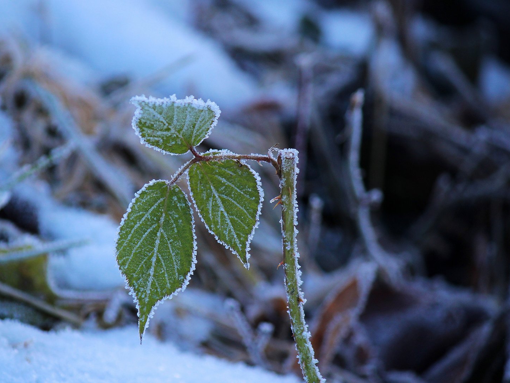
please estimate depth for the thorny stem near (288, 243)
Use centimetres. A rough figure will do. 19
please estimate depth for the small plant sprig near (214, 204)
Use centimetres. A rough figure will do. 19
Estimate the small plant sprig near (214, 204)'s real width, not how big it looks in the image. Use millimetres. 64
